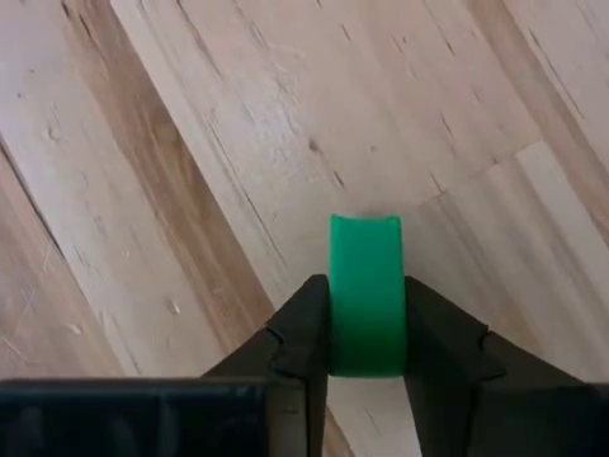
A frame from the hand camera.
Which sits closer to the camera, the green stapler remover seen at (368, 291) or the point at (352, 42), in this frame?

Between the green stapler remover seen at (368, 291) and the point at (352, 42), the lens is nearest to the green stapler remover seen at (368, 291).

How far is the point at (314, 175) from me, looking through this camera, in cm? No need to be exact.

The point at (314, 175) appears at a camera distance of 11 centimeters.

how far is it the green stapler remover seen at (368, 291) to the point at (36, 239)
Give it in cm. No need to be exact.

distance from the green stapler remover seen at (368, 291) to the point at (36, 239) is roughly 9 centimeters

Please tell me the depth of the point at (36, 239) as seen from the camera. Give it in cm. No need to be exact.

The point at (36, 239) is at a depth of 12 centimeters.

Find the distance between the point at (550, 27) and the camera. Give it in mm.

The camera sees the point at (550, 27) at a depth of 112 millimeters.

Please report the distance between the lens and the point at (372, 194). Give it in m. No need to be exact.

Looking through the camera, the point at (372, 194) is about 0.11 meters away.

